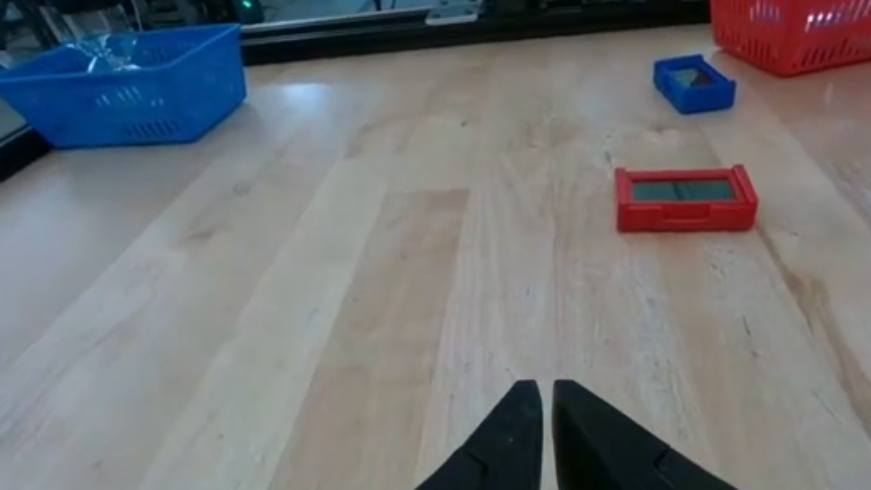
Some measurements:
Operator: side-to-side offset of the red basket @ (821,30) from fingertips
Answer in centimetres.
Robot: 20.5 cm right.
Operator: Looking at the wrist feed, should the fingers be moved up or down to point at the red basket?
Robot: Up in the wrist-cam view.
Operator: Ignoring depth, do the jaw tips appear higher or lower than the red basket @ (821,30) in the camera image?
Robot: The jaw tips are lower in the camera image.
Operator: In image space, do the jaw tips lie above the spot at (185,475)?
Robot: Yes.
